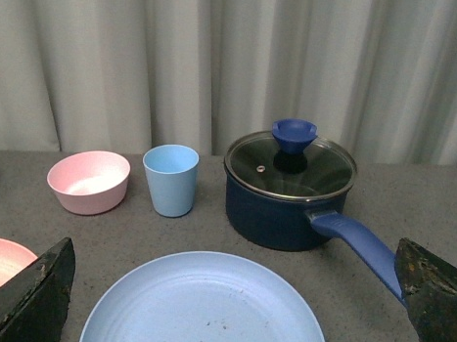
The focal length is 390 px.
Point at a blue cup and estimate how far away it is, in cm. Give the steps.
Position in the image: (169, 204)
Opposite edges: (170, 145), (170, 216)
Size in pixels = 216 - 145 = 71 px
Physical size ≈ 10.5 cm
Distance from the camera = focal length · physical size / size in pixels = 390 · 10.5 / 71 = 57.7 cm
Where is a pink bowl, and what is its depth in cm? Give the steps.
Position in the image: (87, 181)
Opposite edges: (48, 182), (127, 182)
Size in pixels = 127 - 48 = 79 px
Physical size ≈ 11.6 cm
Distance from the camera = focal length · physical size / size in pixels = 390 · 11.6 / 79 = 57.3 cm
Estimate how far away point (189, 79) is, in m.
0.655
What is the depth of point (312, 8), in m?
0.635
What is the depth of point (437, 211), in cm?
58.2
